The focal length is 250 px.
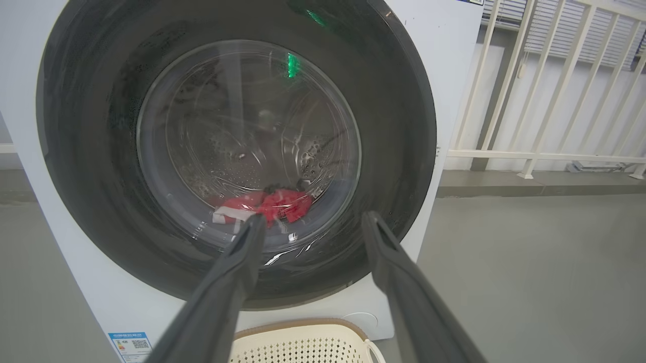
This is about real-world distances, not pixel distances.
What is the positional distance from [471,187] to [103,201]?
1590 millimetres

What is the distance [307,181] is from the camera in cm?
43.9

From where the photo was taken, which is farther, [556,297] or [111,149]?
[556,297]

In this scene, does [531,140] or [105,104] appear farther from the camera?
[531,140]

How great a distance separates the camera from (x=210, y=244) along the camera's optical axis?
1.315 feet

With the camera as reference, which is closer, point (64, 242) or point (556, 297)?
point (64, 242)

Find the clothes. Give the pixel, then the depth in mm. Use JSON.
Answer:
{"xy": [268, 203], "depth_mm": 465}

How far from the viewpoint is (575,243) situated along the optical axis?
1047 millimetres

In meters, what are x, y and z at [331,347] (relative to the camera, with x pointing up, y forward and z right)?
(-0.321, 0.513, 0.017)

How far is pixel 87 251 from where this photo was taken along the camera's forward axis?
360mm

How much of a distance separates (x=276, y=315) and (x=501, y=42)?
5.877 feet

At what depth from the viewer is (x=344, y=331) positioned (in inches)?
19.43

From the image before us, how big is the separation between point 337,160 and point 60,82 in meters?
0.34

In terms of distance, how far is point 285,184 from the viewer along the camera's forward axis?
1.484 ft

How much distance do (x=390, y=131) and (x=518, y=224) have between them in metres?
1.25

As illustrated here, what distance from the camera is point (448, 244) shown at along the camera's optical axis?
3.302ft

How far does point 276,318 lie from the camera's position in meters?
0.49

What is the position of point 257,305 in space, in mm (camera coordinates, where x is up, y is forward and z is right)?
(-184, 406, -109)
